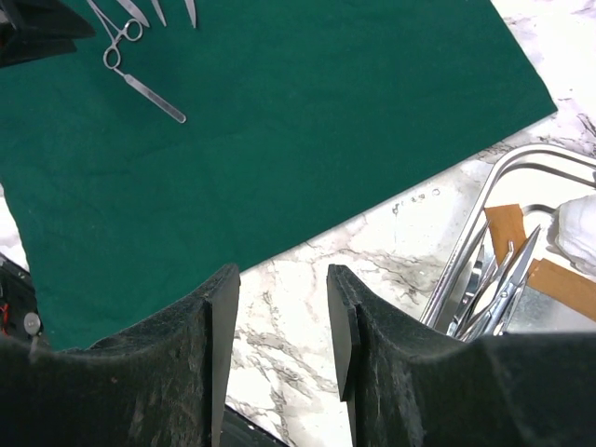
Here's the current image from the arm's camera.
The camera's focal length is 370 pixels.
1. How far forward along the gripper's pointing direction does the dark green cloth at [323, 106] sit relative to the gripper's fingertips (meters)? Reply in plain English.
The forward distance from the fingertips along the approach axis to the dark green cloth at [323, 106] is 0.220 meters.
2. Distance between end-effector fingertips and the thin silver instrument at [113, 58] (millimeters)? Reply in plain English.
The thin silver instrument at [113, 58] sits 418 millimeters from the gripper's fingertips.
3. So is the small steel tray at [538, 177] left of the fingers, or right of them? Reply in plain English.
The small steel tray at [538, 177] is positioned to the gripper's right.
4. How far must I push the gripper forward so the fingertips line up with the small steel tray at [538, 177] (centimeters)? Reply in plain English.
The approach depth from the fingertips to the small steel tray at [538, 177] is about 12.2 centimeters.
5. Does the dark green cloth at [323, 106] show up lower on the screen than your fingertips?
No.
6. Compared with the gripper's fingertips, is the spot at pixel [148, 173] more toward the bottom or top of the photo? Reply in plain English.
The spot at pixel [148, 173] is closer to the top edge than the gripper's fingertips.
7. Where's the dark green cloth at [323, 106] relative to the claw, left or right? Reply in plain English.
Compared with the jaws, the dark green cloth at [323, 106] is off to the right.
